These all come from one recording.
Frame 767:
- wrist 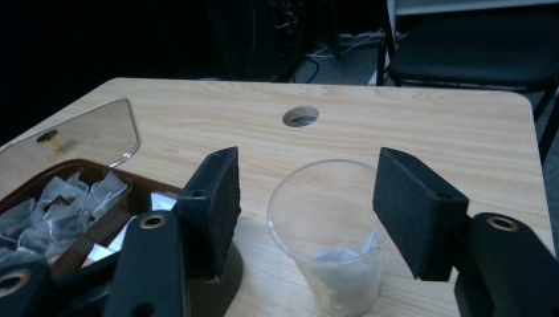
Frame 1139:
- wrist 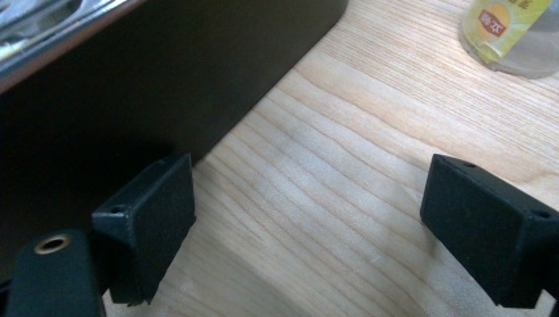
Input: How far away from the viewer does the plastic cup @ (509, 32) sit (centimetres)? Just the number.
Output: 11.7
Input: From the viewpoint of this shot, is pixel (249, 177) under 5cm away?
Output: Nope
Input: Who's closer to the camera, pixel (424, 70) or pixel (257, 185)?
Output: pixel (257, 185)
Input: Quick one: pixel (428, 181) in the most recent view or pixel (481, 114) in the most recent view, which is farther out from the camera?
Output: pixel (481, 114) in the most recent view
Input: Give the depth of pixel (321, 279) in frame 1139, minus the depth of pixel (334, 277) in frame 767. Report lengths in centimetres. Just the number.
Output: -5.6
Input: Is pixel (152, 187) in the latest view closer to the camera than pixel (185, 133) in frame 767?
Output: Yep
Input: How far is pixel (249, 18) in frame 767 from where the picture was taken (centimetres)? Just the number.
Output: 150.9
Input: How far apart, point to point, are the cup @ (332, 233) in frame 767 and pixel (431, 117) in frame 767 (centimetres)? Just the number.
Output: 21.3
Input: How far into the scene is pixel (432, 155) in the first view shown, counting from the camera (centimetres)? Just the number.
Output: 28.5
